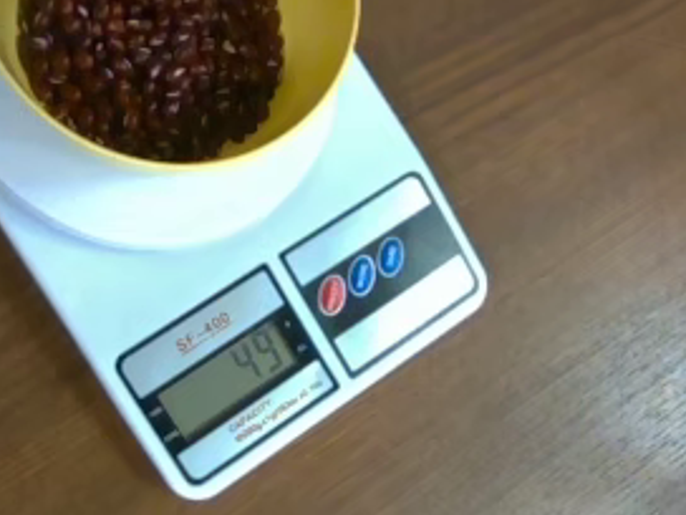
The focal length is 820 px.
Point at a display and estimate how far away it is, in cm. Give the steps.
Location: (253, 362)
Opposite edges: (172, 416), (285, 340)
Apparent size = sqrt((285 - 172)^2 + (416 - 340)^2) = 136 px
True size: about 5.1 cm
Distance from the camera = focal length * true size / apparent size = 820 * 5.1 / 136 = 30.8 cm
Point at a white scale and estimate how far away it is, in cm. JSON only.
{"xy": [248, 286], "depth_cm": 30.7}
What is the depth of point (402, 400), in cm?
33.8
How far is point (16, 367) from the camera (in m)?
0.307
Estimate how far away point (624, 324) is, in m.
0.365
